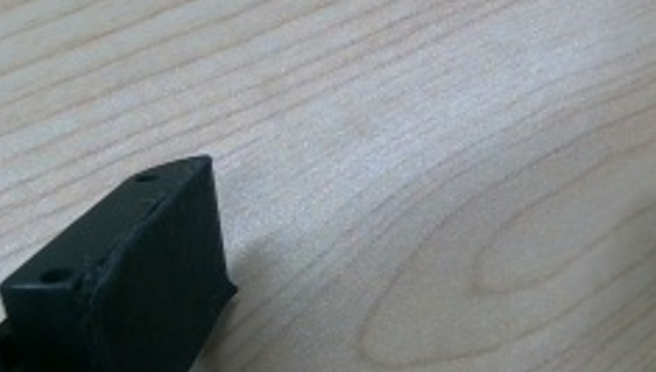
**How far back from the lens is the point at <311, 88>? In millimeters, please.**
122mm.

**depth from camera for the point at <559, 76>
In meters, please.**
0.116m.

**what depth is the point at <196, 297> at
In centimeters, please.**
8.6cm.

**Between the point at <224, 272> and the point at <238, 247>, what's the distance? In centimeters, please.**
0.8cm.

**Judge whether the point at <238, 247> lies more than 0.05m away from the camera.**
Yes.

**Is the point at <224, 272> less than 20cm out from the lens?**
Yes.

